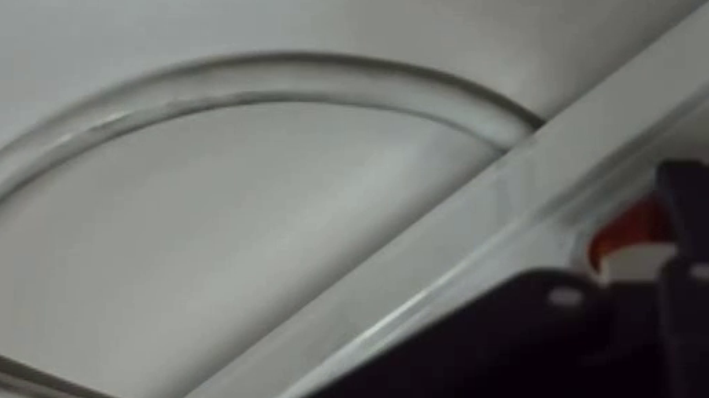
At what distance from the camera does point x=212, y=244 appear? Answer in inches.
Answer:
about 9.2 in
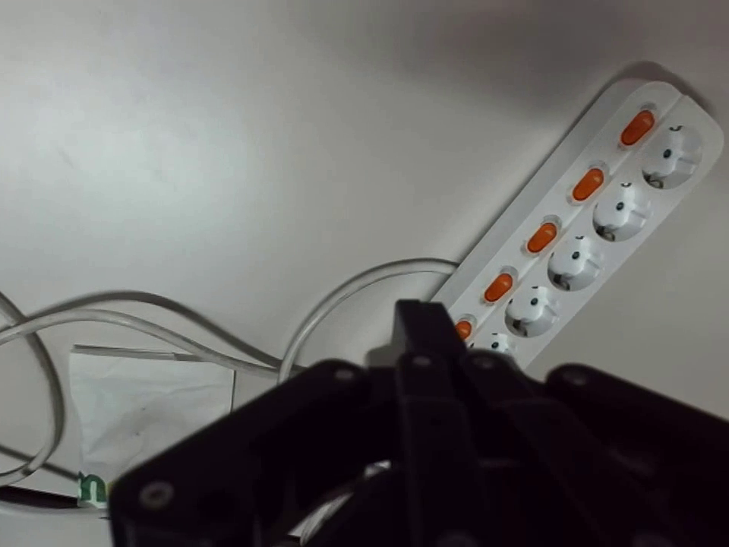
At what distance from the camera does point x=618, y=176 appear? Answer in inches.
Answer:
about 14.2 in
